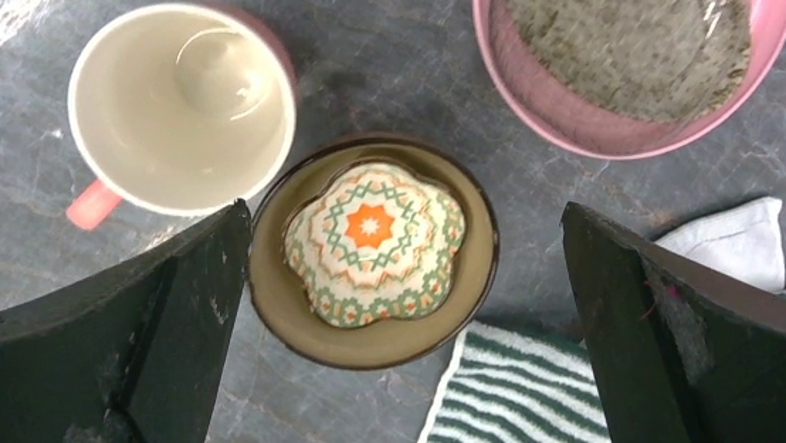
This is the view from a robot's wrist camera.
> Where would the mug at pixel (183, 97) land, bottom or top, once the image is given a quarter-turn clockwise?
top
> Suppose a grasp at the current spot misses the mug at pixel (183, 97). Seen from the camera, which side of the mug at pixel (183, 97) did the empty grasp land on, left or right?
right
